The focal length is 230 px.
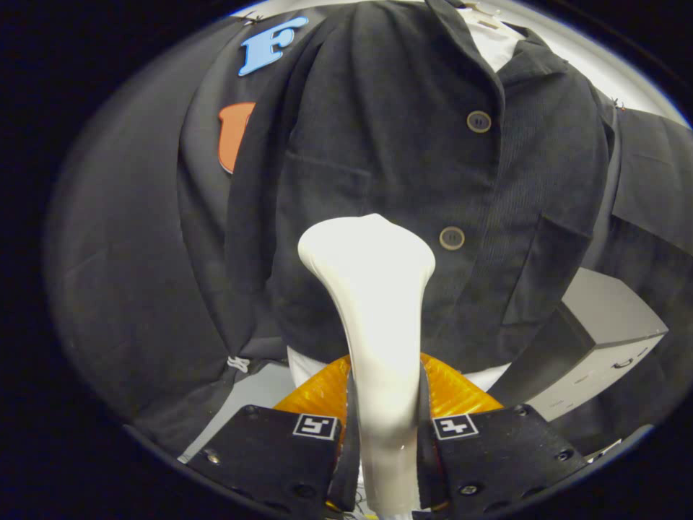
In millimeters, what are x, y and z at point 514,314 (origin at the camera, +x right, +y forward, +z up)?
(190, 210, -74)

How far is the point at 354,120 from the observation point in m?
0.163

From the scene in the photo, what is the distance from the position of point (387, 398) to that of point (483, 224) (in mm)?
169

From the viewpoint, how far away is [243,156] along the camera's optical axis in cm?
19.4

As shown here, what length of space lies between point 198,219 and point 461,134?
2.893ft

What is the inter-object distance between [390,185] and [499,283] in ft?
0.516

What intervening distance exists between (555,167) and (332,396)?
290 millimetres

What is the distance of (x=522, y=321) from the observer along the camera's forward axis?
0.699 feet

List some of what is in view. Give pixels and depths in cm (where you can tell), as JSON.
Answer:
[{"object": "white garment steamer", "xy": [375, 302]}, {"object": "hanging jacket", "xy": [392, 144], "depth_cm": 16.5}, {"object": "dark corduroy jacket", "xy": [413, 181], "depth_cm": 17.2}]

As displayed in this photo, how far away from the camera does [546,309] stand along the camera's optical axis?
199 mm

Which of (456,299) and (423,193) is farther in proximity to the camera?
(456,299)

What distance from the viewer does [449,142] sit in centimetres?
15.2

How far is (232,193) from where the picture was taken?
0.211 metres

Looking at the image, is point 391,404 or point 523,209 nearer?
point 391,404

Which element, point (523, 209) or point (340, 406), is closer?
point (340, 406)

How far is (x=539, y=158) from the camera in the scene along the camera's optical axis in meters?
0.144

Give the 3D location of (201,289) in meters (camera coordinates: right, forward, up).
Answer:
(-0.623, 0.826, -0.137)

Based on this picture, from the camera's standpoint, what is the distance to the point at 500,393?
0.284m
